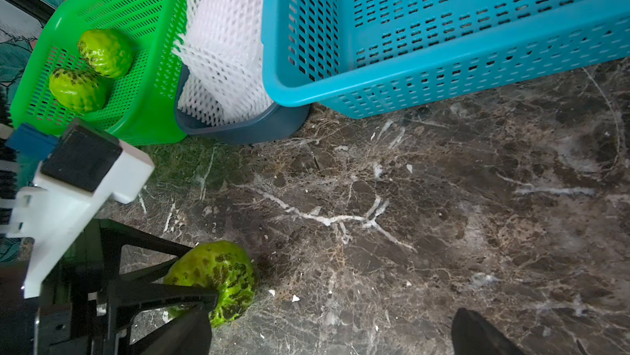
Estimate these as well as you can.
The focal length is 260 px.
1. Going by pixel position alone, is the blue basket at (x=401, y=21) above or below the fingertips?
Above.
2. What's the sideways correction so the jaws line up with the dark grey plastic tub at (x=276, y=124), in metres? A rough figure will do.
Left: 0.05 m.
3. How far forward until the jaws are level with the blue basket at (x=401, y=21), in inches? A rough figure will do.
10 in.
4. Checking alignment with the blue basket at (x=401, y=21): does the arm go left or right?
Right.
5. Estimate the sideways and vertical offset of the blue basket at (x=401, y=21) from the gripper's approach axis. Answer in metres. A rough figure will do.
Right: 0.08 m, up: 0.10 m.
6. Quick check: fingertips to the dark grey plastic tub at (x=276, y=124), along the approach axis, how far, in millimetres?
207 mm.
